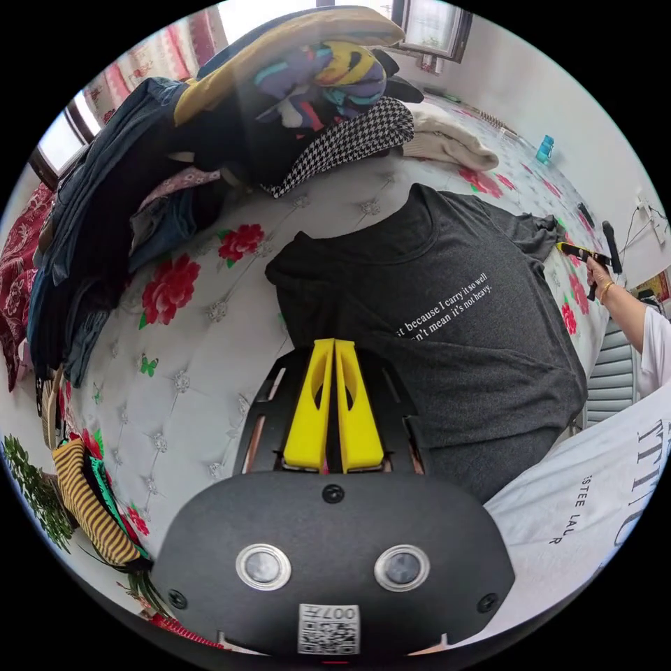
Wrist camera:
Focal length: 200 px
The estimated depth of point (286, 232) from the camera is four hundred one millimetres.
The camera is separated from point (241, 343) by three hundred fifty-one millimetres.
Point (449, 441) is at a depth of two hundred ninety-nine millimetres.
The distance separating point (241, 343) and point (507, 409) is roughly five hundred fifty-four millimetres.
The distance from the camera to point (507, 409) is two hundred ninety-nine millimetres.
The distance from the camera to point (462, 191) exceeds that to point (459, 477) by one hundred sixty-four millimetres.
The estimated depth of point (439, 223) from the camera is three hundred ninety-nine millimetres.
